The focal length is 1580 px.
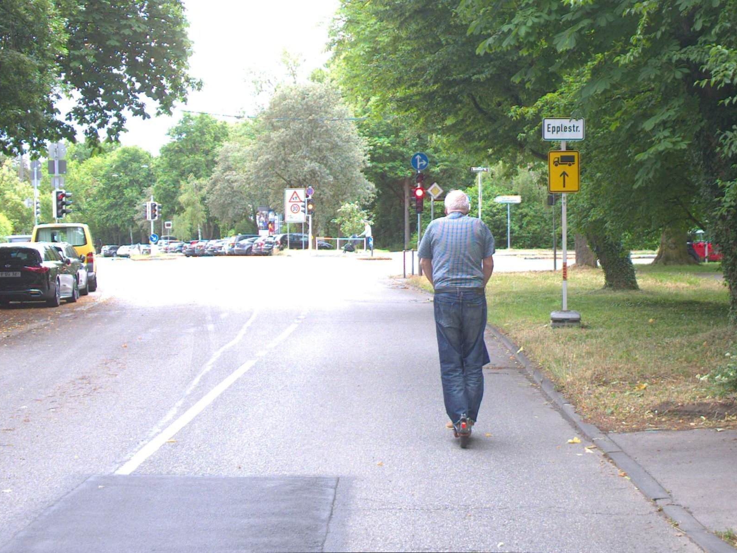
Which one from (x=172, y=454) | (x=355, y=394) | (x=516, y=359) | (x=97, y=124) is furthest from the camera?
(x=97, y=124)

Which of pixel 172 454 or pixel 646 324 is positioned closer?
pixel 172 454

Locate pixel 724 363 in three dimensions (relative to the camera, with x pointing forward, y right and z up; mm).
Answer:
(15922, 3603, -879)

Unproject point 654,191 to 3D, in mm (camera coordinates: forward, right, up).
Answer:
(25718, 4669, 1379)

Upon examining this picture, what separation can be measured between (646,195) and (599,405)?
10.7 meters

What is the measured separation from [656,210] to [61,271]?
1532 centimetres

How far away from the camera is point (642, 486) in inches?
394

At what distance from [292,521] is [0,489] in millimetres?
2093

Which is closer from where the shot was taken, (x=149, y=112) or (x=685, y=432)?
(x=685, y=432)

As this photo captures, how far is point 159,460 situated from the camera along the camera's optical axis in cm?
1097

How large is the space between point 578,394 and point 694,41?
15.9 ft

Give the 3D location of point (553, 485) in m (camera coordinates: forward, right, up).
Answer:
(10.01, 1.18, -1.32)

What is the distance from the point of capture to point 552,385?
16494 mm

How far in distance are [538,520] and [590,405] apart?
554 cm

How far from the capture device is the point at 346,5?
150 feet

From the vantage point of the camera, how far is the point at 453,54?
34513 millimetres

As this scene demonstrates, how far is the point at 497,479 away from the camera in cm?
1029

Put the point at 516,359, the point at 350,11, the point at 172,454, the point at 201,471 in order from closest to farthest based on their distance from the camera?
the point at 201,471
the point at 172,454
the point at 516,359
the point at 350,11

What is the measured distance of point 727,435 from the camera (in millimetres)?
11808

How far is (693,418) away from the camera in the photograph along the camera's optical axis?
41.6 ft

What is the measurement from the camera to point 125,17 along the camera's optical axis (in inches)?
1326

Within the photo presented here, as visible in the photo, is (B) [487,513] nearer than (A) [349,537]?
No

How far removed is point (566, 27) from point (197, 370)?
570cm
